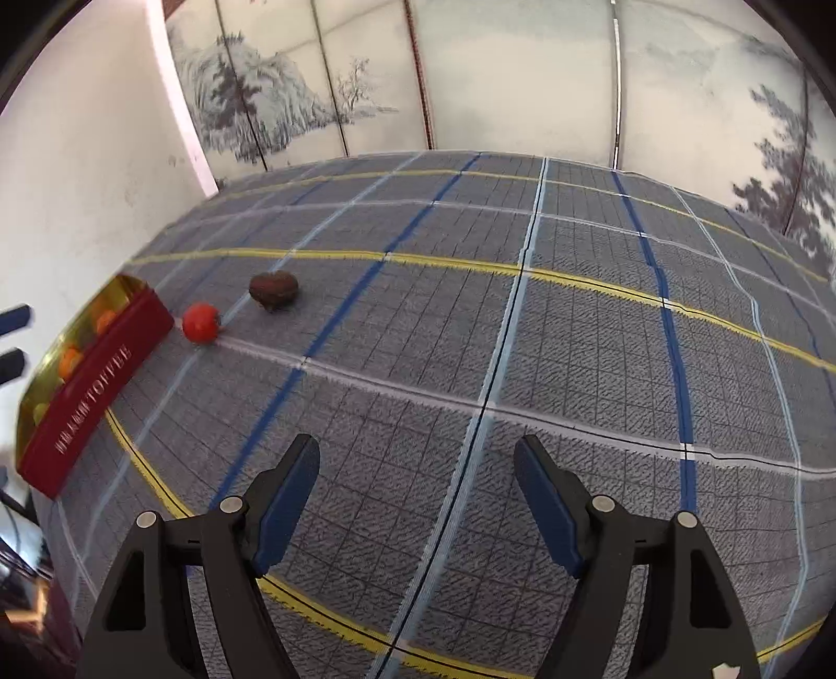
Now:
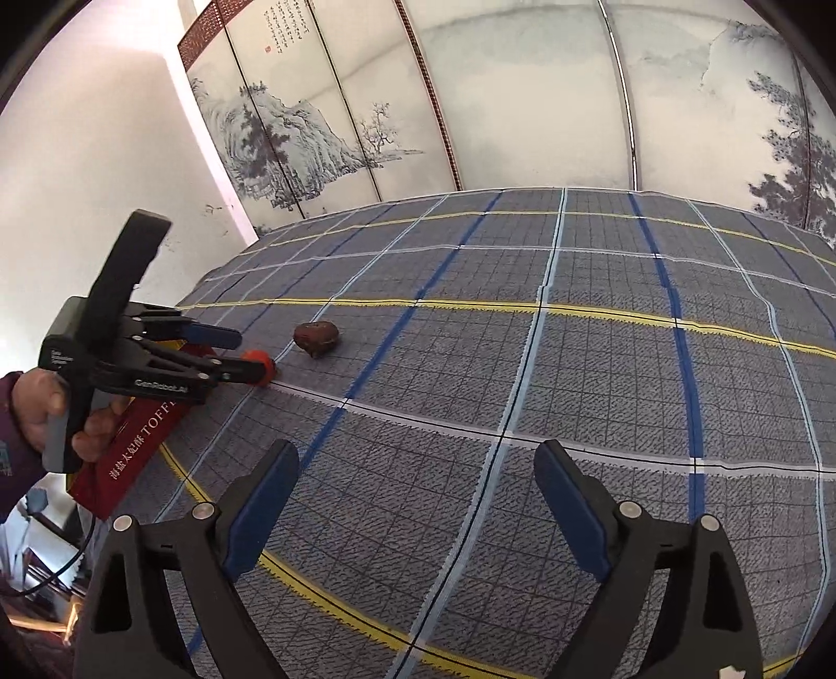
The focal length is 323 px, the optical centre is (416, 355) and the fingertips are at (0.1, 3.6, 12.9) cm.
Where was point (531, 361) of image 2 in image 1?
[512, 326]
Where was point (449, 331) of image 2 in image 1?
[421, 288]
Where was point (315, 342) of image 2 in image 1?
[272, 294]
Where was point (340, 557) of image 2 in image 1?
[303, 545]
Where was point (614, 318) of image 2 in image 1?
[600, 290]
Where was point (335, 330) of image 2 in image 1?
[294, 282]
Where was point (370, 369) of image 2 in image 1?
[332, 325]
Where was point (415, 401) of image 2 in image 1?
[384, 364]
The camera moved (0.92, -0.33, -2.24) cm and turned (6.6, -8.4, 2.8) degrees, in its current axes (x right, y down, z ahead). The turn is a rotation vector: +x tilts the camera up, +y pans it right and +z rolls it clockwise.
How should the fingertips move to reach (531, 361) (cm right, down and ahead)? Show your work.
Match in image 1: (512, 326)
Lens distortion: small
Corrected for the turn = (512, 326) rotated by (-6.6, 8.4, -2.8) degrees = (565, 357)
Parallax in x = 565 − 531 = 34 px
Pixels from centre = 565 − 416 = 149 px
Depth = (focal length × move right − pixels from centre × move ahead) ÷ parallax = (323 × 0.92 − 149 × (-2.24)) ÷ 34 = (297.16 − (-333.76)) ÷ 34 = 630.92 ÷ 34 = 18.6 cm
Right of the camera ≈ 6.9 cm
Down from the camera ≈ 0.4 cm
From the fingertips = (right, down, depth) − fingertips = (6.9, 0.4, 18.6) − (0.1, 3.6, 12.9) = (6.8, -3.2, 5.7) cm
Between the fingers? no
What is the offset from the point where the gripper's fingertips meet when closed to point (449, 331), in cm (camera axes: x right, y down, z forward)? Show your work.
Match in image 1: (421, 288)
Lens distortion: small
Corrected for the turn = (421, 288) rotated by (-6.6, 8.4, -2.8) degrees = (466, 324)
Parallax in x = 466 − 449 = 17 px
Pixels from centre = 466 − 416 = 50 px
Depth = (focal length × move right − pixels from centre × move ahead) ÷ parallax = (323 × 0.92 − 50 × (-2.24)) ÷ 17 = (297.16 − (-112)) ÷ 17 = 409.16 ÷ 17 = 24.1 cm
Right of the camera = (x − centre x) × depth ÷ focal length = (449 − 416) × 24.1 ÷ 323 = 2.5 cm
Down from the camera = (y − centre y) × depth ÷ focal length = (331 − 355) × 24.1 ÷ 323 = -1.8 cm
From the fingertips = (right, down, depth) − fingertips = (2.5, -1.8, 24.1) − (0.1, 3.6, 12.9) = (2.4, -5.4, 11.2) cm
Between the fingers? no
